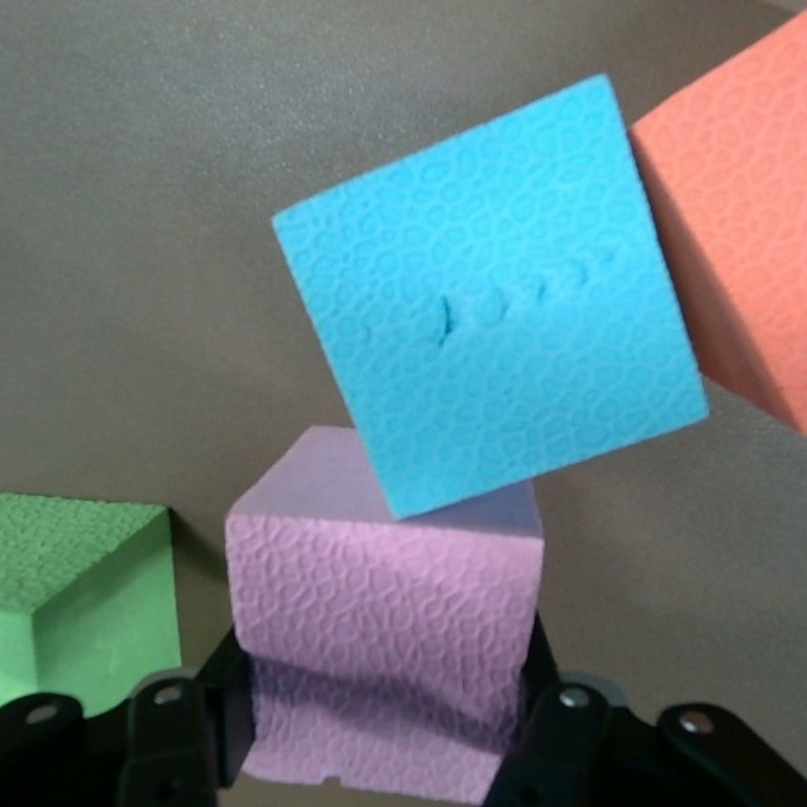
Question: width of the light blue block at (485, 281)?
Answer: 58mm

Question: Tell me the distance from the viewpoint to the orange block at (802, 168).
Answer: 100mm

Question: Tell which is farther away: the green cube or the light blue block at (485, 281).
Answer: the green cube

